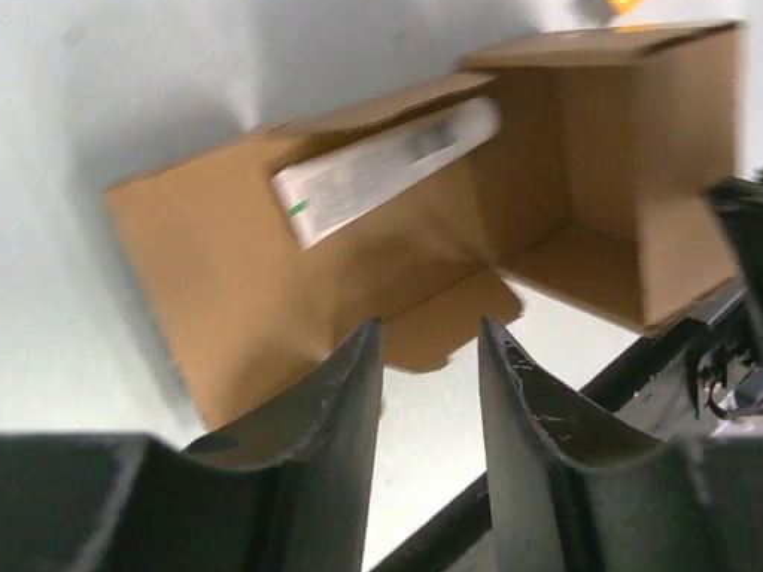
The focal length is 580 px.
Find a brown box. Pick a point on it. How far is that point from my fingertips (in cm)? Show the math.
Where the fingertips would meet: at (427, 315), depth ≈ 14.9 cm
Brown box: at (580, 204), depth ≈ 32.2 cm
Forward = object depth - fingertip depth = 32.2 - 14.9 = 17.3 cm
Right of the fingertips ≈ 8.3 cm
Down from the fingertips ≈ -4.1 cm
Distance = √(forward² + right² + down²) = √(17.3² + 8.3² + (-4.1)²) = 19.6 cm
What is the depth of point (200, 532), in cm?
4.0
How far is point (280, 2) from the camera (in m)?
0.21
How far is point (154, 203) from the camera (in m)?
0.20
